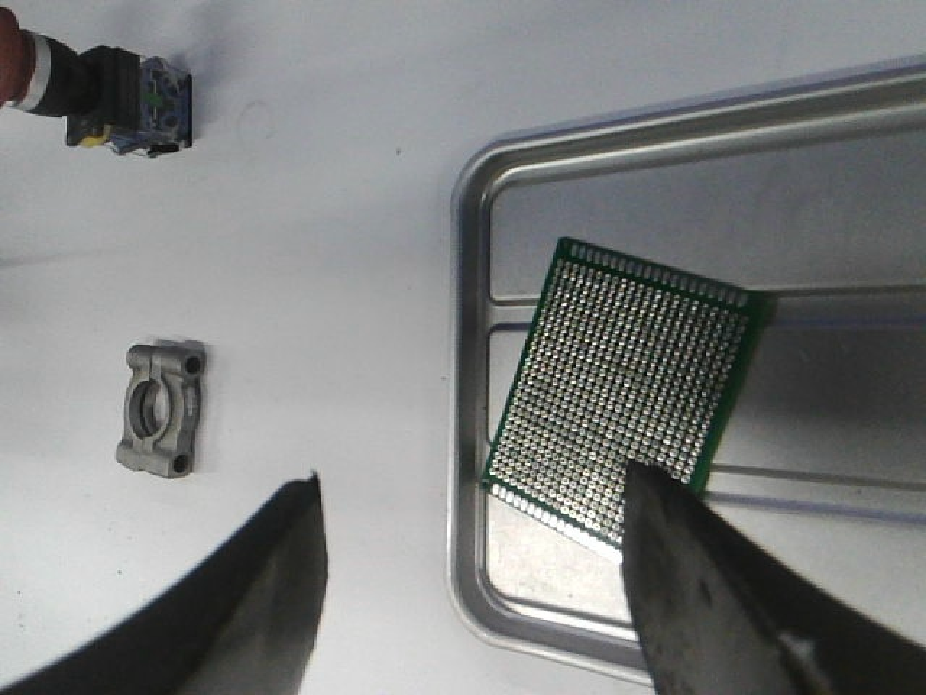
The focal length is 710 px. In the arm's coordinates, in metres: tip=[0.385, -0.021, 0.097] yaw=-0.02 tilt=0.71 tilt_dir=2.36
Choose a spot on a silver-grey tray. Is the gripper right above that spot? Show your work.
Silver-grey tray: pixel (470, 290)
Where the gripper would land: (655, 476)
Gap right in the picture: about -0.053 m
Gap up in the picture: about 0.056 m
Picture right, in the arm's axes = (cos(yaw), sin(yaw)) = (cos(-0.02), sin(-0.02)) = (1.000, -0.020)
Picture up, in the arm's axes = (-sin(yaw), cos(yaw)) = (0.020, 1.000)
Move = gap right * picture right + gap up * picture up = -0.053 * (1.000, -0.020) + 0.056 * (0.020, 1.000) = (-0.052, 0.057) m
New position = tip + move = (0.385, -0.021) + (-0.052, 0.057) = (0.333, 0.036) m
Length of the move = sqrt((-0.052)^2 + 0.057^2) = 0.077 m
Lined up (within 0.02 m)? 0.077 >= 0.02, so no
